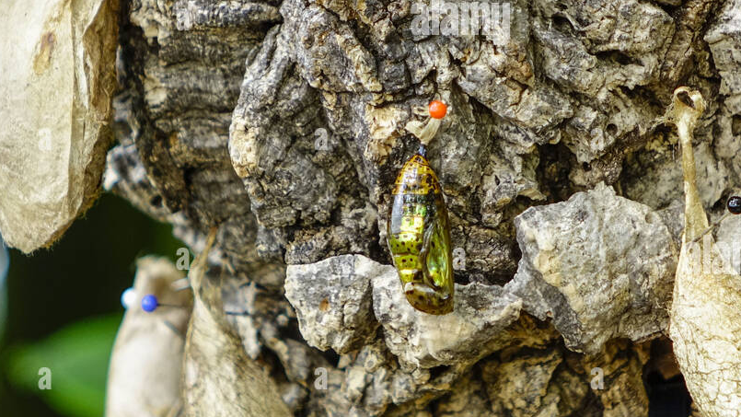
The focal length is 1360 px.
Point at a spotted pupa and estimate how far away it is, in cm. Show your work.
Position in the image: (422, 229)
Opposite edges: (424, 313), (432, 105)
Size in pixels = √((432 - 424)² + (313 - 105)²) = 208 px
Real size ≈ 3.7 cm
Depth = focal length · real size / size in pixels = 1360 · 3.7 / 208 = 24.2 cm
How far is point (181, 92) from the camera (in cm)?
26.8
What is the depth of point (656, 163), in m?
0.26
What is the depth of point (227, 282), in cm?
29.1
